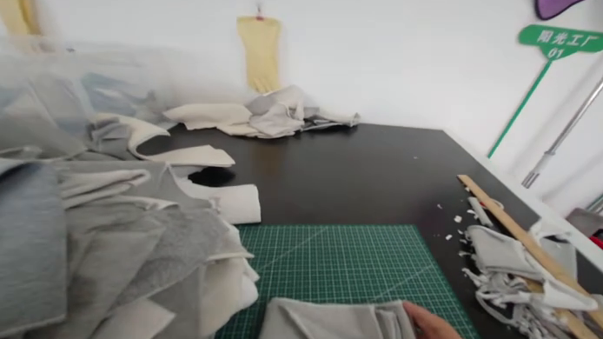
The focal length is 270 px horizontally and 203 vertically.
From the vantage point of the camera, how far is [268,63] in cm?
97.3

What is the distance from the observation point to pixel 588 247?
0.396 metres

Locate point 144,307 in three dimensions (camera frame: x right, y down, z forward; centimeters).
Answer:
(-12.9, 15.4, 23.9)

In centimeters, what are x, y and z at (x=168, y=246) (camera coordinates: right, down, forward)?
(-11.7, 9.2, 25.6)

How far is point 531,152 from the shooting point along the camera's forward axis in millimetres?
1039

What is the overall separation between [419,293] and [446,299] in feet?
0.114

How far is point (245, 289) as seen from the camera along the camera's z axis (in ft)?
0.988

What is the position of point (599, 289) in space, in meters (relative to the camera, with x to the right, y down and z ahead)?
(0.447, 0.239, 0.324)

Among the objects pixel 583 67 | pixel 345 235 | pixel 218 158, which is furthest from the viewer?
pixel 583 67

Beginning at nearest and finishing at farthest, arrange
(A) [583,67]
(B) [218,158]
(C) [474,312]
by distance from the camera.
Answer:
(C) [474,312] → (B) [218,158] → (A) [583,67]

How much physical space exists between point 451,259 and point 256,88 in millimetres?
1004

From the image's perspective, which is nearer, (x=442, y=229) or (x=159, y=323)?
(x=159, y=323)

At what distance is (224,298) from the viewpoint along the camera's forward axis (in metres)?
0.267

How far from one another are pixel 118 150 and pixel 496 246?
678 millimetres

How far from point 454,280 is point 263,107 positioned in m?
0.880

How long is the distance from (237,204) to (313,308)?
10.78 inches

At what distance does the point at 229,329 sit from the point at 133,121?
1.722 feet

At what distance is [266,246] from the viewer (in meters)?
0.412

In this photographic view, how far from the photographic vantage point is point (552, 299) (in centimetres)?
27.6

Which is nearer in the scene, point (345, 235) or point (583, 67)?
point (345, 235)

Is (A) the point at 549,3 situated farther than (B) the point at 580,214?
No

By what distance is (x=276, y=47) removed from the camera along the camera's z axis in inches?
36.47

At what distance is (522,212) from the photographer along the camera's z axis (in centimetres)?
49.9
